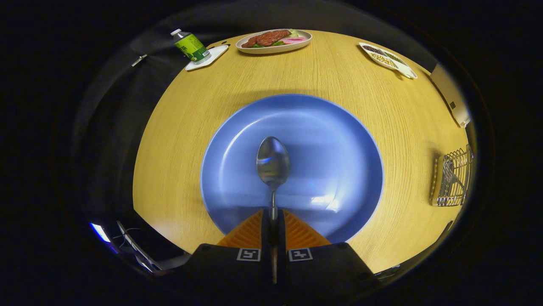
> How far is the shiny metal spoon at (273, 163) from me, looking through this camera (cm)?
15 centimetres
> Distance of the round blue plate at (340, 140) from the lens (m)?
0.15 metres
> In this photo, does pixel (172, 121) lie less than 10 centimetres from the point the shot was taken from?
no
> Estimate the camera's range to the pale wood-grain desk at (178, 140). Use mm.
225 millimetres
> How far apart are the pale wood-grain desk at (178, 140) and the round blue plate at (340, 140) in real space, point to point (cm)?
28 centimetres
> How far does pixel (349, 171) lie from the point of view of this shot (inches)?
6 inches
